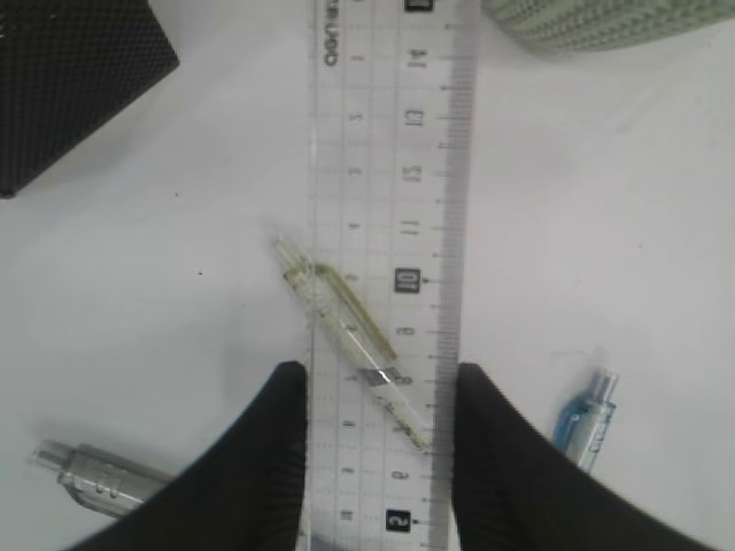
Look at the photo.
<question>How much is the distance from the surface at (594, 37) to the surface at (48, 487)? I need it in m. Leave out the unit.</question>
<answer>0.222</answer>
<question>How much is the distance from the surface at (705, 36) to the black pen holder seen at (69, 80)? I need it in m. Leave out the unit.</question>
<answer>0.223</answer>
<question>How much is the distance from the surface at (481, 99) to the surface at (260, 355)? I need it in m. Leave out the unit.</question>
<answer>0.121</answer>
